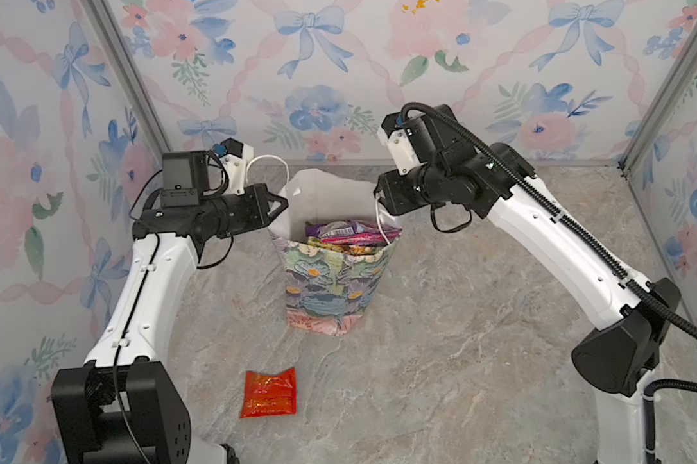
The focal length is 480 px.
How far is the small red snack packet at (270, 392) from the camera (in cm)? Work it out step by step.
Edges: (243, 394), (298, 391)
Physical span ≈ 9.8 cm
Span in the image = sqrt((298 - 243)^2 + (394 - 391)^2) = 55 px
Distance = focal length * physical span / span in the image = 480 * 9.8 / 55 = 85.5 cm
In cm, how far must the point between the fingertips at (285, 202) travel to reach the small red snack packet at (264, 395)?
34.4
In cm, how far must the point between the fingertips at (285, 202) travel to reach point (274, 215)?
4.9
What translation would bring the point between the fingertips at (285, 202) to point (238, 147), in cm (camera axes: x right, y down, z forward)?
-6.3, -8.6, -7.0
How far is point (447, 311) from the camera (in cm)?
97.0
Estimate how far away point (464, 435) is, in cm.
82.4
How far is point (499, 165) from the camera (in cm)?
54.4
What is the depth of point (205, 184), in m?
0.674
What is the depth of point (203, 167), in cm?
66.8
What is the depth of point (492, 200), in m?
0.552
